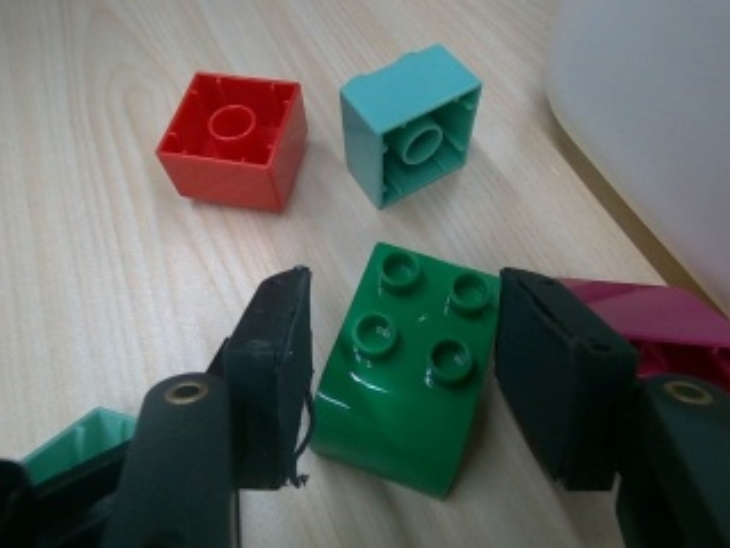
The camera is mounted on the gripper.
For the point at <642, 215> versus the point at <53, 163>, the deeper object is the point at <53, 163>.
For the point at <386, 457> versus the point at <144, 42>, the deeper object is the point at <144, 42>.
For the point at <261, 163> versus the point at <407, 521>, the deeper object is the point at <261, 163>.
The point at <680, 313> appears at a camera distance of 10.0 cm.
